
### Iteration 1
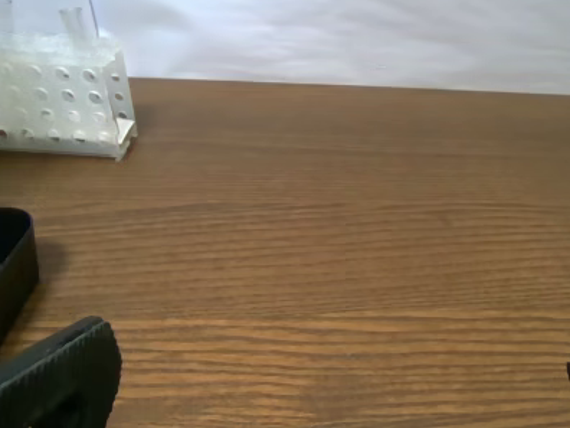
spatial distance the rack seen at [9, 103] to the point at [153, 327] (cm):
26

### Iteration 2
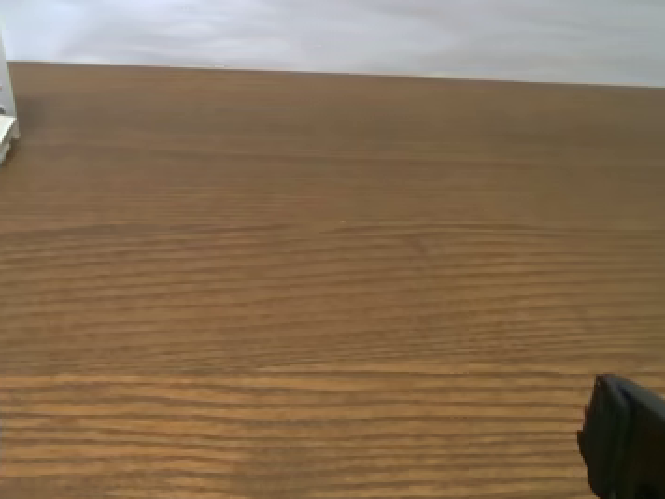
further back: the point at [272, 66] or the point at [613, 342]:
point at [272, 66]

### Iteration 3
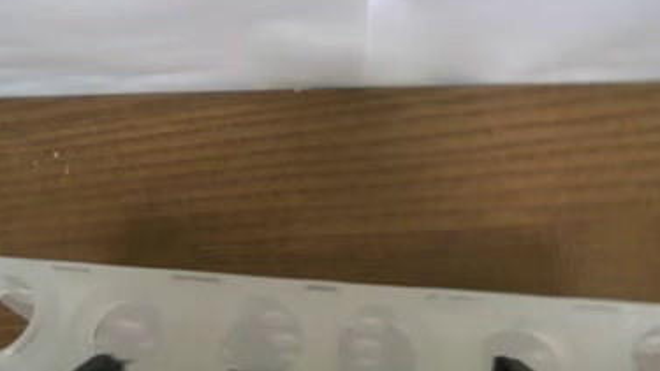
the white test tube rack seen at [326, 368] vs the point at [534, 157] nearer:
white test tube rack seen at [326, 368]
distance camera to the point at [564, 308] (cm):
13
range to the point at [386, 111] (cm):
27
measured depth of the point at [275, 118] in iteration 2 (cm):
52
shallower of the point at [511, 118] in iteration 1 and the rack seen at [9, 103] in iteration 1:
rack seen at [9, 103] in iteration 1
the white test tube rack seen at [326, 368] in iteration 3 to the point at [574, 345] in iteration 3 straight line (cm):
5
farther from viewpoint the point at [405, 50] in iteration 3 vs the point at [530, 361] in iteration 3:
point at [405, 50] in iteration 3
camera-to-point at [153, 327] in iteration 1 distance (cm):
30
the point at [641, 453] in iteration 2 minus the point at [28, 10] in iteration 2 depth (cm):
-44
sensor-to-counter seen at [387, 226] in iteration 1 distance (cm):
38
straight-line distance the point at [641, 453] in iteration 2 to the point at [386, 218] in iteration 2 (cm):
35
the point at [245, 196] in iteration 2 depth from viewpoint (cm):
42
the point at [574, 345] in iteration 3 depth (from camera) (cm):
12
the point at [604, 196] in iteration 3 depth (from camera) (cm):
25
